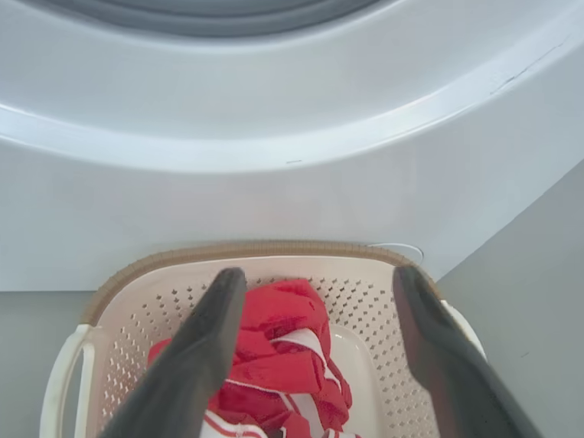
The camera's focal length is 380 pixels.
sensor-to-surface at (71, 353) distance:
24.7 centimeters
camera proximity the surface at (497, 142) vs the surface at (169, 7):
The surface at (169, 7)
sensor-to-surface at (149, 169) distance:
25.0 centimeters
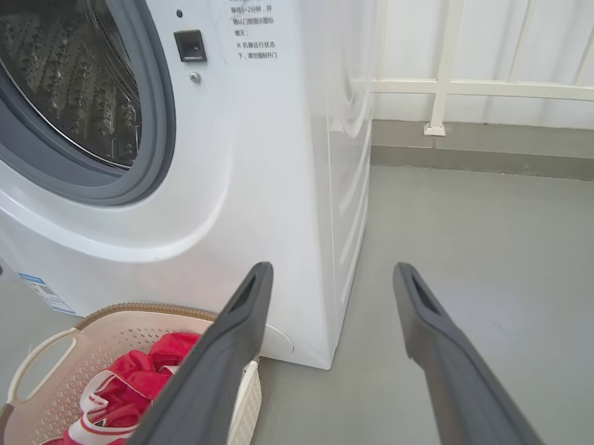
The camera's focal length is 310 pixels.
sensor-to-surface at (93, 409) distance:
35.5 centimeters
camera proximity the surface at (208, 125) vs the surface at (102, 230):
The surface at (208, 125)
sensor-to-surface at (90, 191) distance:
40.5 centimeters
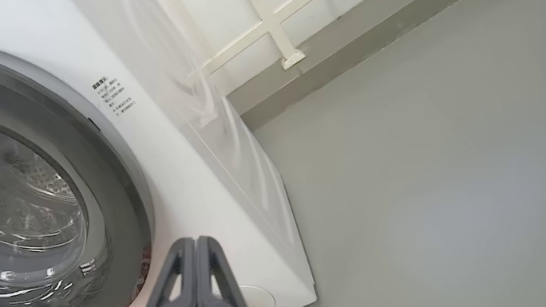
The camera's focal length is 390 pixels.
sensor-to-surface at (256, 189) distance:
70.1 centimeters
camera proximity the surface at (310, 93) vs the surface at (89, 103):
The surface at (89, 103)
sensor-to-surface at (149, 171) distance:
50.6 centimeters
